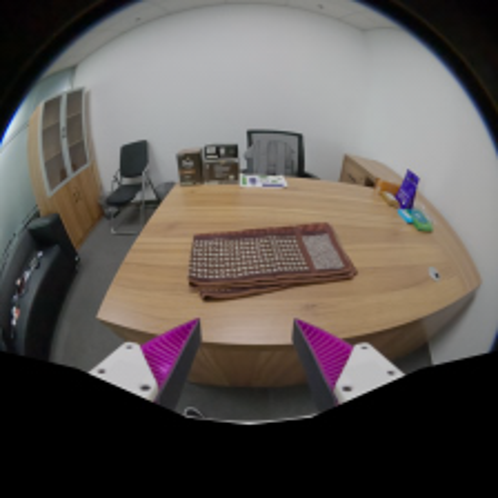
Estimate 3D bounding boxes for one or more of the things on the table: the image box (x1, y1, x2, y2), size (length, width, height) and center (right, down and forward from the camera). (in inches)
brown folded mat: [189, 222, 358, 300], [14.3, 7.0, 0.9], [2.1, 0.7, 17.2] in

